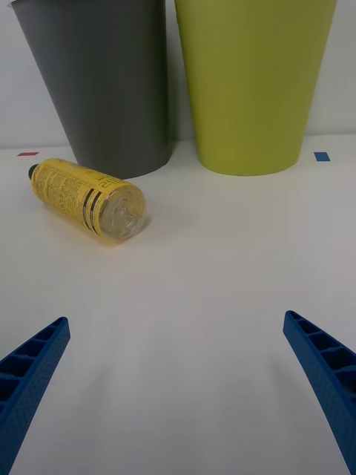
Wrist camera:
Taking the light green bin at pixel (252, 84) as the reference point, is the yellow bottle at pixel (103, 205) to the right or to the left in the picture?
Answer: Left
Is the width of the yellow bottle at pixel (103, 205) under 25 millimetres?
Answer: Nope
In the image, does the yellow bottle at pixel (103, 205) appear up or down from the light green bin at pixel (252, 84)?
Answer: Down
